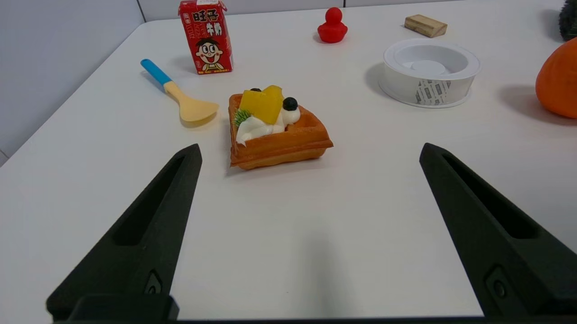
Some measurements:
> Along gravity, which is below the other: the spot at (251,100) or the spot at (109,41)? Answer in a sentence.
The spot at (109,41) is lower.
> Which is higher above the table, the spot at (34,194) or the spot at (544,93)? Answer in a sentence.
It's the spot at (544,93).
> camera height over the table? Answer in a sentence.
The camera is at 17.5 centimeters.
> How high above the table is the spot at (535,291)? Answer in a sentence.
Its height is 10.8 centimeters.
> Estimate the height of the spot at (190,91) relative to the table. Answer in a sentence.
Its height is 0.0 centimeters.
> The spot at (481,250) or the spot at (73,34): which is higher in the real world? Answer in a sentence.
It's the spot at (481,250).
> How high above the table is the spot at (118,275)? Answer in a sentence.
It's 11.5 centimeters up.
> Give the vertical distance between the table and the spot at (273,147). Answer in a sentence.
Its height is 2.4 centimeters.
